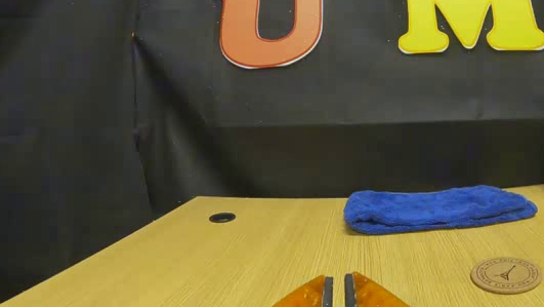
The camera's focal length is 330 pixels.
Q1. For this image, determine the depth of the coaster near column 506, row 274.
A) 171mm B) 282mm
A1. B

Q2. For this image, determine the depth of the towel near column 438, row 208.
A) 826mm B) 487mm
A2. B

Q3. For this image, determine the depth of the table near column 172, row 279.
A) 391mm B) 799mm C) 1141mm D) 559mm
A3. A

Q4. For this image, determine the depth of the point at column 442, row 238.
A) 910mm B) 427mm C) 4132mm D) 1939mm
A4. B

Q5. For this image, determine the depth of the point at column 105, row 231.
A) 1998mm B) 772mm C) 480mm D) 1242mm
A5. B

